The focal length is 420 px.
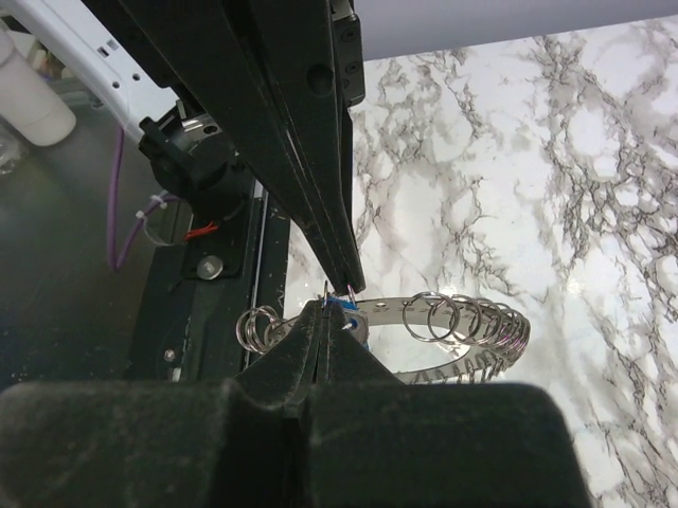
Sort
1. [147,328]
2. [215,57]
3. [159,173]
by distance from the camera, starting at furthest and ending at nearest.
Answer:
[147,328], [159,173], [215,57]

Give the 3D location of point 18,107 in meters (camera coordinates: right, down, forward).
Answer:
(-0.451, -0.208, 0.573)

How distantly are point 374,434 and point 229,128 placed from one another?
4.23 inches

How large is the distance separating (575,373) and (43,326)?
1.787 feet

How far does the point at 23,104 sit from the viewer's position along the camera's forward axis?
574 millimetres

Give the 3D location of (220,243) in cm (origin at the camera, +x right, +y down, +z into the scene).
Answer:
(-13.7, -1.4, 47.3)

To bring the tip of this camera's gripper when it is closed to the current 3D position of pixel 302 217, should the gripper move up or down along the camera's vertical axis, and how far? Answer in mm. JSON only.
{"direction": "up", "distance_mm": 33}

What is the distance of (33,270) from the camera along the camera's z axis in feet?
1.667

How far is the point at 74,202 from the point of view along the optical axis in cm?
55.8

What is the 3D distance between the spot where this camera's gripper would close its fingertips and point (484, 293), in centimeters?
28.8

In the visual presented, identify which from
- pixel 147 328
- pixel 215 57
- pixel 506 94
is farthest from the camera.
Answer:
pixel 506 94

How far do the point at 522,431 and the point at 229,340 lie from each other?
1.353 feet

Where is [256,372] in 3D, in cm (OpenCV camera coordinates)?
(-1.7, 2.4, 8.6)

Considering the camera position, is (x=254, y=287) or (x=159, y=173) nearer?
(x=159, y=173)

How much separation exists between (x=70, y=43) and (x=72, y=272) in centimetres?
27.1

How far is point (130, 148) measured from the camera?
0.598m

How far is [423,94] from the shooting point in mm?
555

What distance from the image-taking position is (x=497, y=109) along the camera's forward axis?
20.40 inches

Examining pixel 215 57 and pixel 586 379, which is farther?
pixel 586 379

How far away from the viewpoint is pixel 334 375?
8.2 cm

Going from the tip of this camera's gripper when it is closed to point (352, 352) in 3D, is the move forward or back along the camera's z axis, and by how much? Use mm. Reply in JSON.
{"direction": "back", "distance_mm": 54}

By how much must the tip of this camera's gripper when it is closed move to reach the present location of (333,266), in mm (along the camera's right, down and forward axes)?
(3, -16, 4)

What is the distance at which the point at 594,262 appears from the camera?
1.294 ft

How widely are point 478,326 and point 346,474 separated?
158 millimetres

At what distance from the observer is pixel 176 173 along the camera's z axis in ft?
1.294

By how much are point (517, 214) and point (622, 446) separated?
0.227 m

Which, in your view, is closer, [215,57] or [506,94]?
[215,57]
